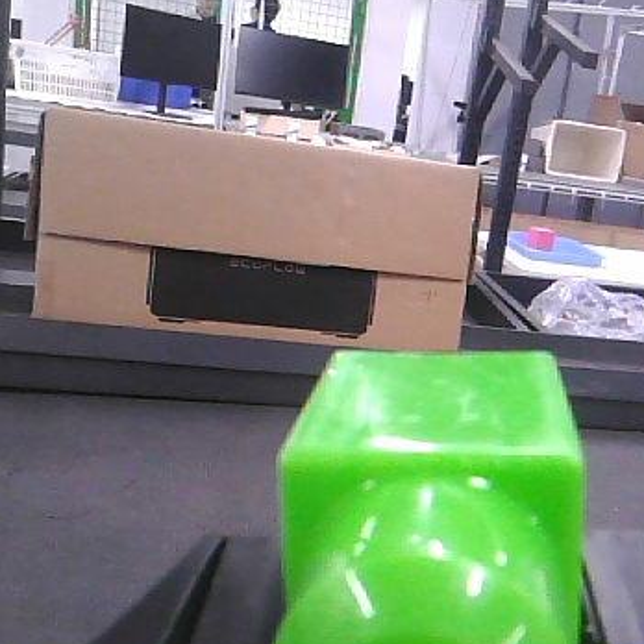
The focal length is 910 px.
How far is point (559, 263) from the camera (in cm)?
231.8
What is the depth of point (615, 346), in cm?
133.6
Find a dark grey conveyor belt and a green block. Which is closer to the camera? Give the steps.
Dark grey conveyor belt: at (19, 522), depth ~ 69.3 cm
Green block: at (428, 467), depth ~ 9.2 cm
Compare the depths: 9.2 < 69.3
Closer: green block
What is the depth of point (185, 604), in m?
0.098
